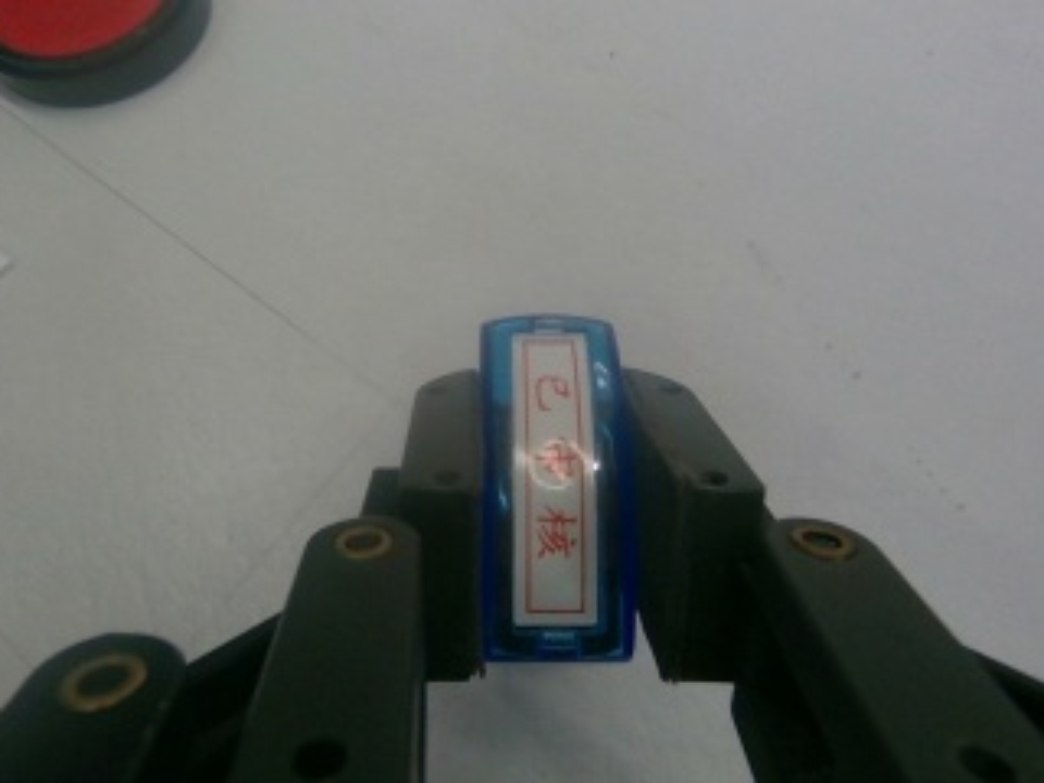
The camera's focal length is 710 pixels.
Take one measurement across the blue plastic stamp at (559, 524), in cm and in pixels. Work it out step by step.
Physical size ≈ 4.8 cm
Opposite edges: (559, 318), (559, 657)
Size in pixels = 657 - 318 = 339 px
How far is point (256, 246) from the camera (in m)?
0.18
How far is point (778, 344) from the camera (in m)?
0.17
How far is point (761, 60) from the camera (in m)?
0.20
